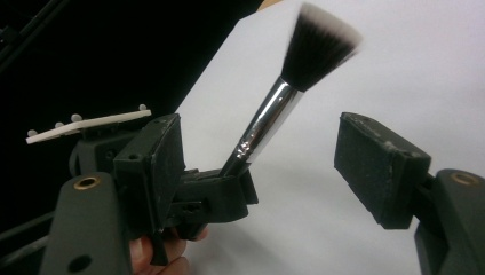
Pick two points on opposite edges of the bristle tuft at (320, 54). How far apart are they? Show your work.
Actual size: about 2.2 cm
Opposite edges: (291, 40), (339, 64)
Apparent size = sqrt((339 - 291)^2 + (64 - 40)^2) = 54 px
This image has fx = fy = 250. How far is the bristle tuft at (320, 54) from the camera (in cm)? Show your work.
Depth = focal length * actual size / apparent size = 250 * 2.2 / 54 = 10.2 cm
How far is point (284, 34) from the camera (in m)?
0.397
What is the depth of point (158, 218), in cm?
7.5
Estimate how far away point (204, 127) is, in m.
0.397
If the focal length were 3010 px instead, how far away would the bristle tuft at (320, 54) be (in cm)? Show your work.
Depth = focal length * actual size / apparent size = 3010 * 2.2 / 54 = 122.6 cm
